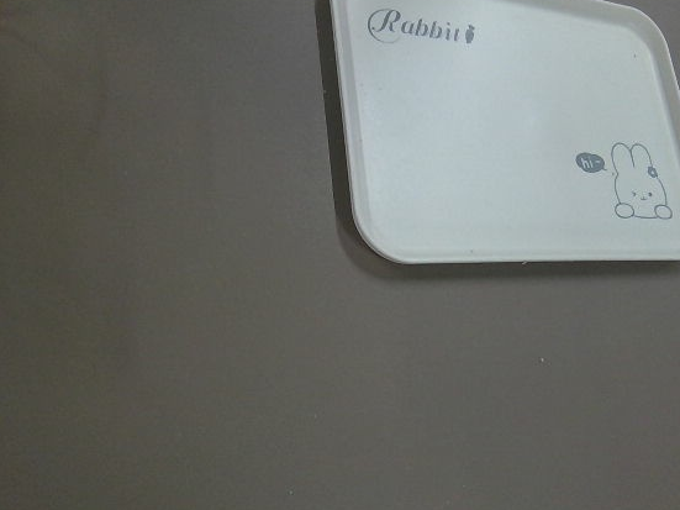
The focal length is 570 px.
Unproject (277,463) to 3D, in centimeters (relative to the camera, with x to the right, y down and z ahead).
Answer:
(-3.2, 10.7, 29.5)

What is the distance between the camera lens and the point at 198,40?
1.131 feet

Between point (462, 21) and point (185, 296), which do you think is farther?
point (462, 21)

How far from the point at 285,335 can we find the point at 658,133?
358 millimetres

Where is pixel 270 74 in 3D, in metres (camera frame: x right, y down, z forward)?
(-0.042, -0.111, 0.355)

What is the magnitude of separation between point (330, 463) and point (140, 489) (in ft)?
0.311

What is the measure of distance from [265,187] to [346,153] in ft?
0.190

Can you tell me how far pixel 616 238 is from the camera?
41.8 centimetres

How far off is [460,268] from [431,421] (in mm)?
98

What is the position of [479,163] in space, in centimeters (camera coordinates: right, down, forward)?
(9.6, -6.3, 39.3)

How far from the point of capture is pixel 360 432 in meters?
0.315

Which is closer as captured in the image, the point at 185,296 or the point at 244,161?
the point at 185,296

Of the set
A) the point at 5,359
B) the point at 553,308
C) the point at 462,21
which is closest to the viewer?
the point at 5,359

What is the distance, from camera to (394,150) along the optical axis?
37.1cm

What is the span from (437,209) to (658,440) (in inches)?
8.65

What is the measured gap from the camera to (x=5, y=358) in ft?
0.875

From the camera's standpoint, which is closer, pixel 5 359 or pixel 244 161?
pixel 5 359

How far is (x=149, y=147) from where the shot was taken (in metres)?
0.317

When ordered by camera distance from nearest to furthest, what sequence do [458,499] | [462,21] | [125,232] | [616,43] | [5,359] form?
[5,359] → [125,232] → [458,499] → [462,21] → [616,43]

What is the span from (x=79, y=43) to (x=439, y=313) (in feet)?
0.841

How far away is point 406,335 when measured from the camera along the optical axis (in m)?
0.340

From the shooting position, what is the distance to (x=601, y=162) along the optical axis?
1.425 ft

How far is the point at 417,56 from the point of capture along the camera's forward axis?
399 millimetres
